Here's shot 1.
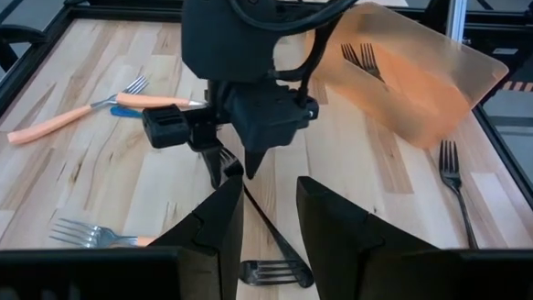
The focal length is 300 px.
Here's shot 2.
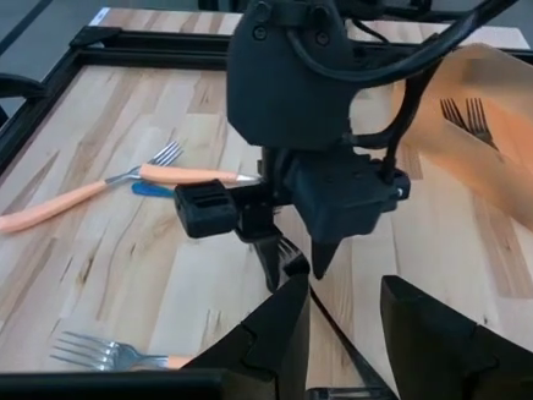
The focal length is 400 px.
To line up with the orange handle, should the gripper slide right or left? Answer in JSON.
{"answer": "left"}
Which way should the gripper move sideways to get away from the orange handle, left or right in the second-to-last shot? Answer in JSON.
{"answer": "right"}
